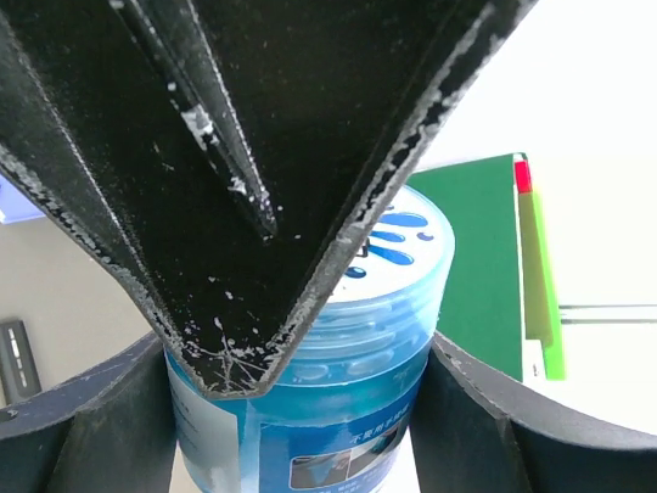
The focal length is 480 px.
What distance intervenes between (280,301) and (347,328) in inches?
0.79

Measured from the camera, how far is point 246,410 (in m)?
0.095

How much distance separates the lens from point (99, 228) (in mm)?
67

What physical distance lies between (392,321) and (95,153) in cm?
6.1

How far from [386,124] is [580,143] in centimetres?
59.8

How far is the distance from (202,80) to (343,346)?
5.6cm

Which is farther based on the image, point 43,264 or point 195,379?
point 43,264

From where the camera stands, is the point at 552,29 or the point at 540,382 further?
the point at 540,382

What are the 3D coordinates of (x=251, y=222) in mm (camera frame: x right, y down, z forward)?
(-11, -3, 65)

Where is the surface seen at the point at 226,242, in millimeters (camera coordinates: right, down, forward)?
(-14, 0, 67)

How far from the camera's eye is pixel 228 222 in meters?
0.065

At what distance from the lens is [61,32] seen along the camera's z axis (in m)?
0.052

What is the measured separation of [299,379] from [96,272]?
0.419 meters

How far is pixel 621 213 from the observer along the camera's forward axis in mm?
595

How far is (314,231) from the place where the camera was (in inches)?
2.60

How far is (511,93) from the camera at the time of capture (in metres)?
0.569

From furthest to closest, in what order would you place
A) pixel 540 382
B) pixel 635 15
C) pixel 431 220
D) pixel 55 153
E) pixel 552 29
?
pixel 540 382 > pixel 552 29 > pixel 635 15 > pixel 431 220 > pixel 55 153

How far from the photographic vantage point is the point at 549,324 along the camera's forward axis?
0.585 meters

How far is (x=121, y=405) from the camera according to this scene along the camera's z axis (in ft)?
0.306

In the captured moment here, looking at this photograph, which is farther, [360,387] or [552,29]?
[552,29]

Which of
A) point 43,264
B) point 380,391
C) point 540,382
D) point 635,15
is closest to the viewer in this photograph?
point 380,391

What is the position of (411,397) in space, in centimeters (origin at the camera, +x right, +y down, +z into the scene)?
(1.5, 2.7, 8.4)

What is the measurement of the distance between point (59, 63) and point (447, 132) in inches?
24.35
